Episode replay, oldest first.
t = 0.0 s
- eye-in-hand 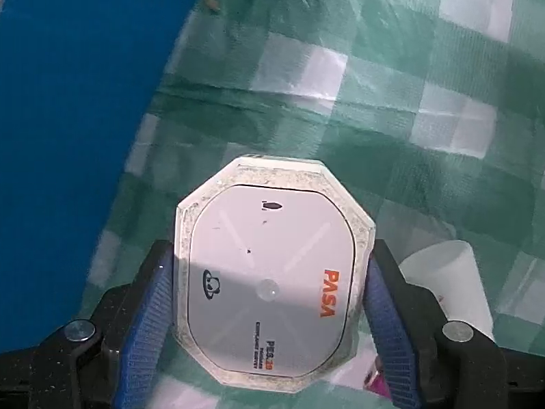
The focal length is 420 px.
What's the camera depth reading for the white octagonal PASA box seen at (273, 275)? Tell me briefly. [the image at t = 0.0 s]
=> The depth is 9.8cm.
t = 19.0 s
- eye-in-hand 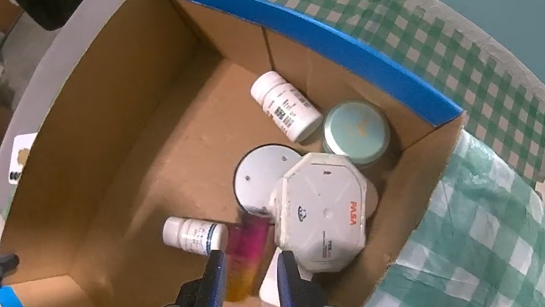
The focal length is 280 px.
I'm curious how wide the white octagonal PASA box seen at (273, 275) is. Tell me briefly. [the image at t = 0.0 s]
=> Something like 4.8cm.
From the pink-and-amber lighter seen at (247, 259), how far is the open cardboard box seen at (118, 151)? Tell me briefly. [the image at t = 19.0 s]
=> approx 16.0cm
